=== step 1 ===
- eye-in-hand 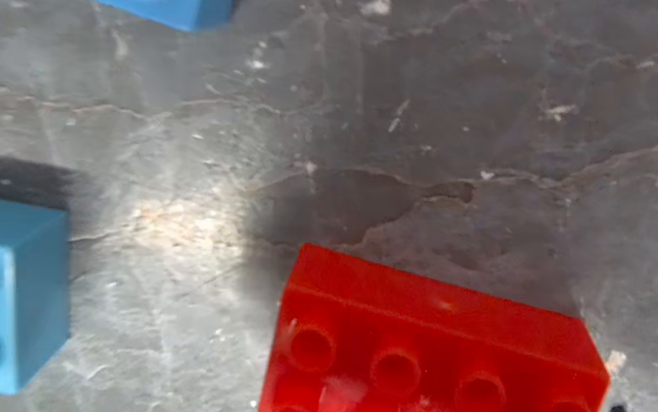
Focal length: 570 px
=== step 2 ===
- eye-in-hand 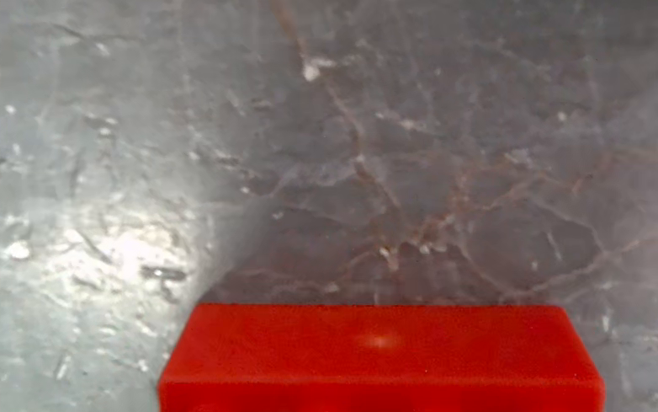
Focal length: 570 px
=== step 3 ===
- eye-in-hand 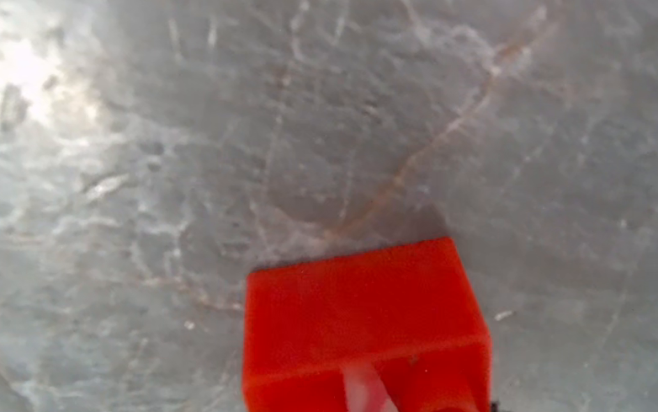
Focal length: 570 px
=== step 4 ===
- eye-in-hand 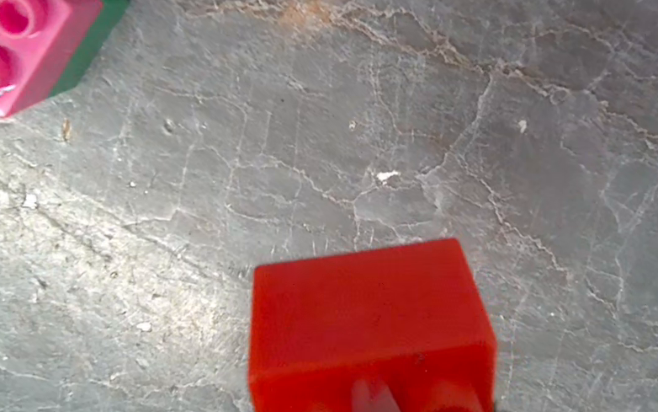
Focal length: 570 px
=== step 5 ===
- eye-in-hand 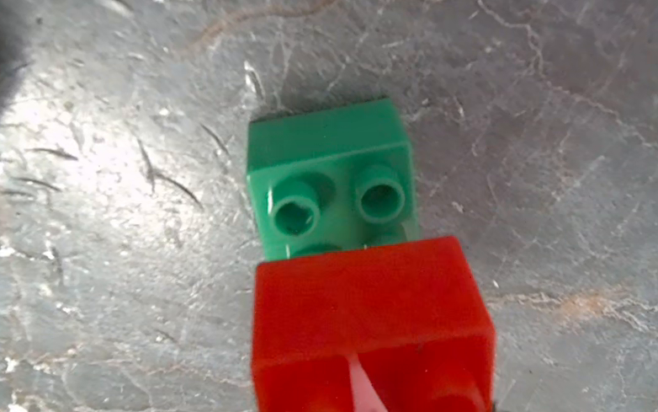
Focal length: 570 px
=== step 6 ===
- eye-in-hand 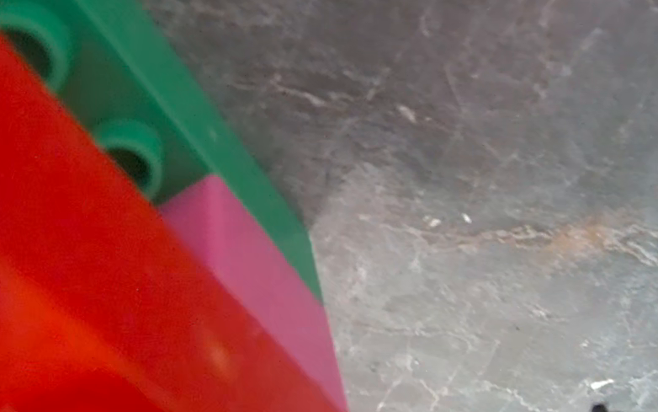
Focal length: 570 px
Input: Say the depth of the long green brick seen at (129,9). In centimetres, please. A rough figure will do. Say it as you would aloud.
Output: Eight centimetres.
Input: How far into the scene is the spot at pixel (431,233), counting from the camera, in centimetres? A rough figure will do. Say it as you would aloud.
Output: Twelve centimetres.
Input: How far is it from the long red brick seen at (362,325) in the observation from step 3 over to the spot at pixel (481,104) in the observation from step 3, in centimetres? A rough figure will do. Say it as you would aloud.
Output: Three centimetres.
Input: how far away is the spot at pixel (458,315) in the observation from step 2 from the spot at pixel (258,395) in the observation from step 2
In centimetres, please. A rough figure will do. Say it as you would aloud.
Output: Three centimetres.
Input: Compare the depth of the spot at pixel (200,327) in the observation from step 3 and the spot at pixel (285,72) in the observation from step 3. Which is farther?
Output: The spot at pixel (200,327) in the observation from step 3.
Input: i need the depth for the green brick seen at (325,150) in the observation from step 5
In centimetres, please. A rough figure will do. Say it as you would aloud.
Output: Eleven centimetres.
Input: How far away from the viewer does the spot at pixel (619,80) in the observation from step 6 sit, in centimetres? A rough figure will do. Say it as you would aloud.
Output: Ten centimetres.
